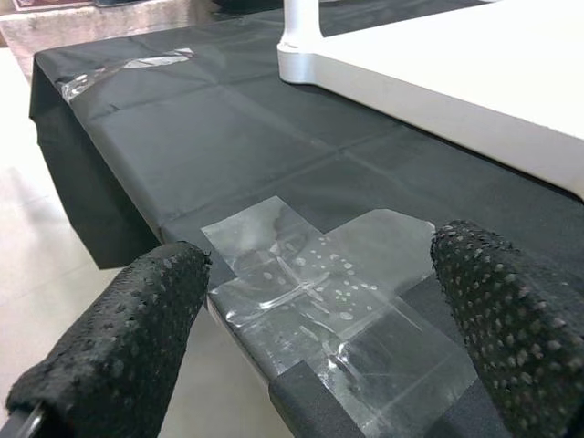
Given the point at <432, 390> and the point at <356, 167>, the farther one from the lens is the point at <356, 167>.
Between the point at <414, 100> and the point at <269, 321>, the one that comes first in depth is the point at <269, 321>.
The distance from the camera to the point at <461, 228> comes out to 93 mm.
From the viewpoint of this photo, the point at <501, 219> is 189 mm away.
The point at <461, 177> sits 223 mm from the camera.
